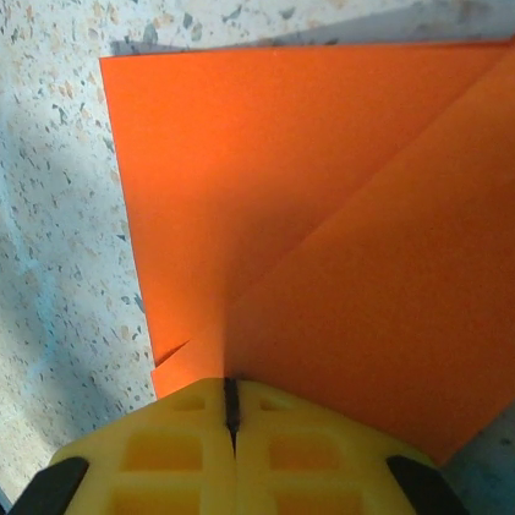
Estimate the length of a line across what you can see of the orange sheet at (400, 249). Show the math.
Actual size ≈ 5.3 cm
Opposite edges: (367, 48), (435, 457)
Size in pixels = √((435 − 367)² + (457 − 48)²) = 415 px
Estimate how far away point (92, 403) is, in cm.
15.3
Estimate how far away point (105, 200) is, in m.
0.104
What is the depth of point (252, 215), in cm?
7.4
